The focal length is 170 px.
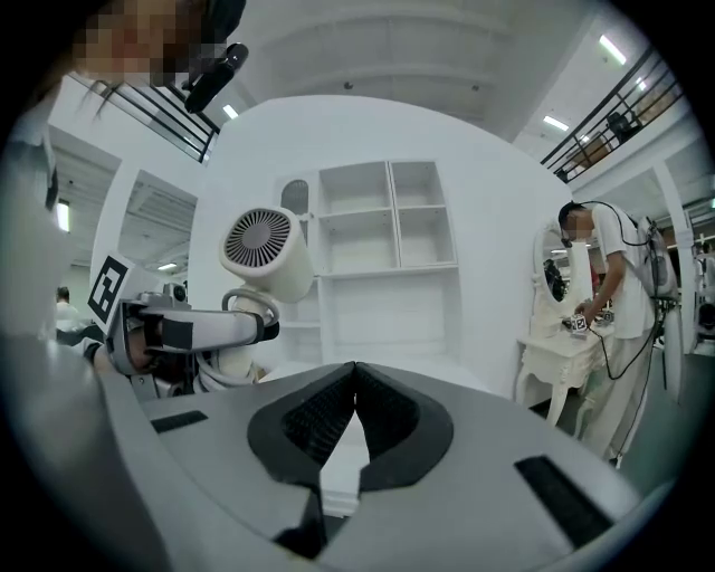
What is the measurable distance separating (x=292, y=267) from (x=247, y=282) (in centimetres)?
4.2

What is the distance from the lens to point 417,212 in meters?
0.84

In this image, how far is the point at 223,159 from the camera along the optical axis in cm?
136.4

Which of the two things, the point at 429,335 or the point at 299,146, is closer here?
the point at 429,335

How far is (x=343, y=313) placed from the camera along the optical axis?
1.05 m

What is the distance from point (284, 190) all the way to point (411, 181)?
2.647 ft

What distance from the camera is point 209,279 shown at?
49.70 inches

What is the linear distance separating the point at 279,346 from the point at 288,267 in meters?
0.90

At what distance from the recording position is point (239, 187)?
1.27 meters

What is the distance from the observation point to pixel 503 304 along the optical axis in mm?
905

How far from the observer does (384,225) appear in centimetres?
100.3

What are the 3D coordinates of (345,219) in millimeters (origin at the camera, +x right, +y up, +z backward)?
(-62, 357, -907)

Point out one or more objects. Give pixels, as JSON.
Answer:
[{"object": "white dressing table", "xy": [559, 359]}]

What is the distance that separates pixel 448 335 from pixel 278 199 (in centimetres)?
128.7

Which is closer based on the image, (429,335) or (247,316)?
(247,316)

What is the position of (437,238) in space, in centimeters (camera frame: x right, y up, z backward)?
(48.7, 27.3, -95.0)

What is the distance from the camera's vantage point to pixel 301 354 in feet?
3.39

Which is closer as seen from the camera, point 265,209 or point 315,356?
point 265,209
